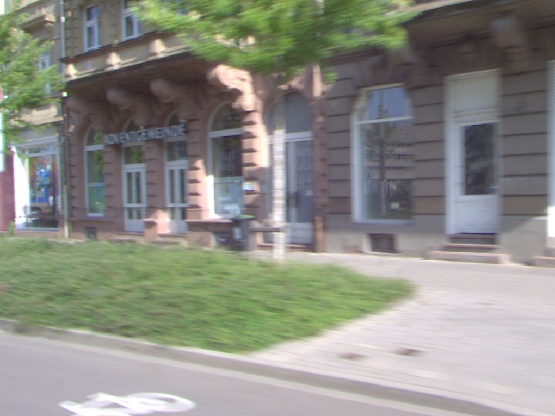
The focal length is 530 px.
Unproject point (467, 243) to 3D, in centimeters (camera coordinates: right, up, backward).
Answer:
(407, -73, -1098)

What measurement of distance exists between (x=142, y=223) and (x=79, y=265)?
1111 cm

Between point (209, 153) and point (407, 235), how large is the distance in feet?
23.7

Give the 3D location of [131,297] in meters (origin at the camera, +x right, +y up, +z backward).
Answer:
(-1.76, -1.06, -6.94)

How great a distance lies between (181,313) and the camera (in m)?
6.33

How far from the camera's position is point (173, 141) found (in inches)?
715

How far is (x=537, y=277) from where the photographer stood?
28.8 ft

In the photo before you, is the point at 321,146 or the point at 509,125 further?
the point at 321,146

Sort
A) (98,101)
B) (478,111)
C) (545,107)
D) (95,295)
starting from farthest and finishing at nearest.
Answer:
1. (98,101)
2. (478,111)
3. (545,107)
4. (95,295)

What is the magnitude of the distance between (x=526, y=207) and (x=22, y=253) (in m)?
9.85

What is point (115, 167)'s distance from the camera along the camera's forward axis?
19.4 metres

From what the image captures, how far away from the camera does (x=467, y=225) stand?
441 inches

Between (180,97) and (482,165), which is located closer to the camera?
(180,97)

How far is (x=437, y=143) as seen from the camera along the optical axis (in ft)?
36.8

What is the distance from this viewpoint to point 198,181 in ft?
54.2

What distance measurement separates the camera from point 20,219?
24.2m

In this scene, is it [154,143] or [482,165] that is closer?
[154,143]

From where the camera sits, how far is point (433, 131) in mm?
11222

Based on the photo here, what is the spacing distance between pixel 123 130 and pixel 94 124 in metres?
2.12

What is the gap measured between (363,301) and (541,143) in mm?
5205

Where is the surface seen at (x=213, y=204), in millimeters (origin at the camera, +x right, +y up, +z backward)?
(-1874, 93, -16626)

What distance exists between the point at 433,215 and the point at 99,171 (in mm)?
14347

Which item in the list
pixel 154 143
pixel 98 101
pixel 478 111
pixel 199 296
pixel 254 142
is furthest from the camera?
pixel 98 101
